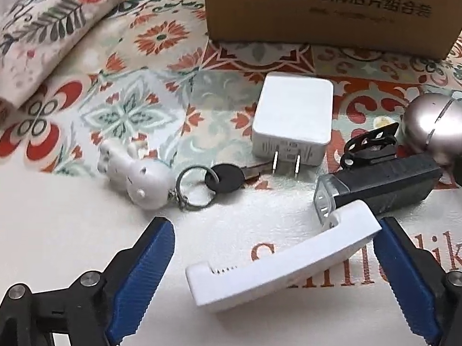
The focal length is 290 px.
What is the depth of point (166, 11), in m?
0.27
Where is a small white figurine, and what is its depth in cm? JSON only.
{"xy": [135, 178], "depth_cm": 13.1}
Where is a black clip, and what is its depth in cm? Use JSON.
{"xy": [371, 143], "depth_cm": 16.5}
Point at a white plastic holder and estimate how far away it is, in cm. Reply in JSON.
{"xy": [281, 263], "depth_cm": 9.8}
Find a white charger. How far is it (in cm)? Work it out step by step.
Location: (294, 115)
Endpoints: (253, 117), (331, 124)
Apparent span = sqrt((331 - 253)^2 + (124 - 117)^2) = 78 px
Actual span: about 4.4 cm
Distance = focal length * actual span / apparent span = 290 * 4.4 / 78 = 16.4 cm
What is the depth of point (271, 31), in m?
0.23
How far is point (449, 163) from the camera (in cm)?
16.2
